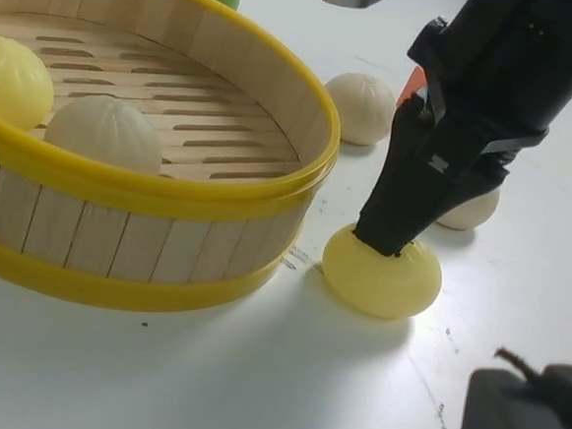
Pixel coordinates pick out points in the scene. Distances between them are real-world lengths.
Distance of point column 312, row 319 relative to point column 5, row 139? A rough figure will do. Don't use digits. seventeen centimetres
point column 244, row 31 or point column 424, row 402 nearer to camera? point column 424, row 402
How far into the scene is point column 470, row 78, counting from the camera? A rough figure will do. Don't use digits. thirty-seven centimetres
